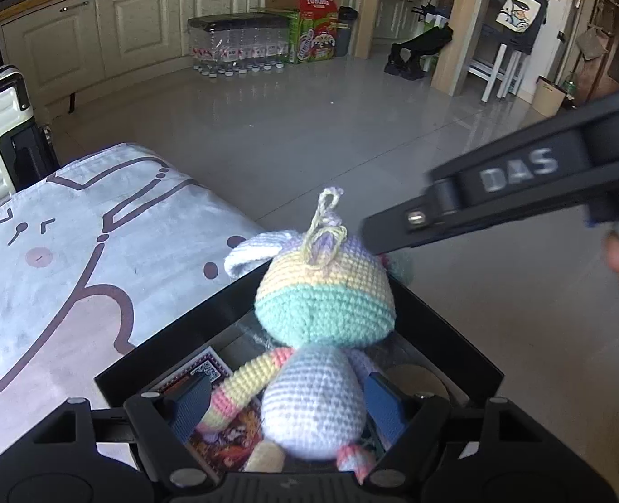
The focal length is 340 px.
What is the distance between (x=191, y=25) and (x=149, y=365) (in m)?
1.375

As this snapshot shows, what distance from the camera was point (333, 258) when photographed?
0.191 m

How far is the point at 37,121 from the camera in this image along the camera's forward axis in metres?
0.325

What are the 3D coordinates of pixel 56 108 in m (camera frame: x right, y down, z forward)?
(-0.885, -0.543, 0.870)

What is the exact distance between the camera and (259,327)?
0.241 metres

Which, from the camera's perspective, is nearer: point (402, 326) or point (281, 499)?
point (281, 499)

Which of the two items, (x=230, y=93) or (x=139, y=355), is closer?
(x=139, y=355)

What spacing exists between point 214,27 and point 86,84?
0.510 meters

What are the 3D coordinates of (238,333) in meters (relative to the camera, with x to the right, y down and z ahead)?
(-0.051, 0.059, 0.235)

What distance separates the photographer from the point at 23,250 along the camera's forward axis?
27.8 centimetres

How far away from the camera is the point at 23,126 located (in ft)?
0.987

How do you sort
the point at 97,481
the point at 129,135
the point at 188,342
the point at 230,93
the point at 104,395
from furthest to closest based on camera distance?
the point at 230,93
the point at 129,135
the point at 188,342
the point at 104,395
the point at 97,481

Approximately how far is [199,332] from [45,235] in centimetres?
25.2

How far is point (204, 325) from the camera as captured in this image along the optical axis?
0.701ft

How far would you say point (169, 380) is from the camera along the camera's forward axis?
202mm

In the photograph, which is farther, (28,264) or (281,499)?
(28,264)

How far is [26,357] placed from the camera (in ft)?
0.661

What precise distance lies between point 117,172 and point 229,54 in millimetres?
1008

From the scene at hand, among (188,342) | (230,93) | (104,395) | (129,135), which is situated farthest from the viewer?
(230,93)

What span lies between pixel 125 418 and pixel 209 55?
135.2cm

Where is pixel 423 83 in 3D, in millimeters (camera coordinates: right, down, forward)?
(625, -926, 1610)

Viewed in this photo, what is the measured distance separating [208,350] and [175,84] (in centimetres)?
126.1

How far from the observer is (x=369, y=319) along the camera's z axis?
187 mm
